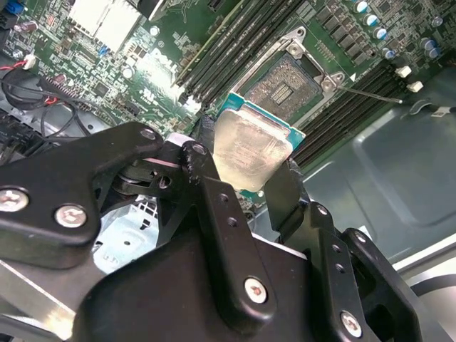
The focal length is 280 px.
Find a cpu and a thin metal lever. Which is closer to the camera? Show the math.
Cpu: at (249, 146), depth: about 14.6 cm
Thin metal lever: at (370, 93), depth: about 26.5 cm
Depths: 14.6 < 26.5
Closer to the camera: cpu
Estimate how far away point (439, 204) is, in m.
0.191
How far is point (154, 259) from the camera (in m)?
0.065
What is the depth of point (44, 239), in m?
0.054
